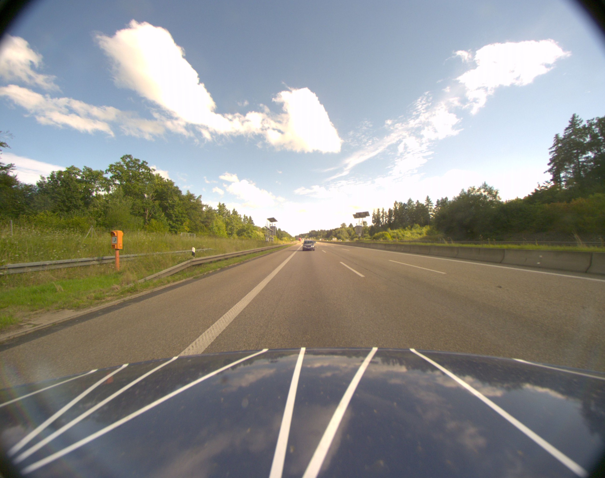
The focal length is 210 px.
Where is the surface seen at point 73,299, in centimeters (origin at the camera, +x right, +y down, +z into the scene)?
(-620, 156, 573)

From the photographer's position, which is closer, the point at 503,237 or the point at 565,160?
the point at 503,237

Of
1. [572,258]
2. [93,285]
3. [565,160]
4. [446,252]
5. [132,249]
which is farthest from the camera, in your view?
[565,160]

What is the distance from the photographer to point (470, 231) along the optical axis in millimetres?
47631

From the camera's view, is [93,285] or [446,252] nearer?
[93,285]

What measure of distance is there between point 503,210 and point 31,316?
173 feet

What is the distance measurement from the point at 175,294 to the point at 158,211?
5869 cm

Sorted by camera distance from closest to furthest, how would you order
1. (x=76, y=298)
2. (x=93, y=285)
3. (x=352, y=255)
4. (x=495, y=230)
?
(x=76, y=298)
(x=93, y=285)
(x=352, y=255)
(x=495, y=230)

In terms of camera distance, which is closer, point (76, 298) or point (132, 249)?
point (76, 298)

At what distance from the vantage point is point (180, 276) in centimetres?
960

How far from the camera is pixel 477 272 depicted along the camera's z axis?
957cm

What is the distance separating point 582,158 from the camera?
5816 cm

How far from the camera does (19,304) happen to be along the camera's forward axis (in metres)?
5.23

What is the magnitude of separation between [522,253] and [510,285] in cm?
555

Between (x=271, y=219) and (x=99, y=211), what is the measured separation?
113ft

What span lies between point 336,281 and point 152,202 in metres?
63.2

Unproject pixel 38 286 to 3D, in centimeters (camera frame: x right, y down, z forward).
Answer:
(-865, 145, 693)

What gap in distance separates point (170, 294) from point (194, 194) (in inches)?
2998

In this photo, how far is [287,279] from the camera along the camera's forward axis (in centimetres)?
911

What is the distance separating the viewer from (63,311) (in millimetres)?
5111

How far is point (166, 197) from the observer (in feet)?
214

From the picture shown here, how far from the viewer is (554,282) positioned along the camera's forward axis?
24.1 feet

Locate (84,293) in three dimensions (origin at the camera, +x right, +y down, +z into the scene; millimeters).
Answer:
(-6412, 1537, 6224)
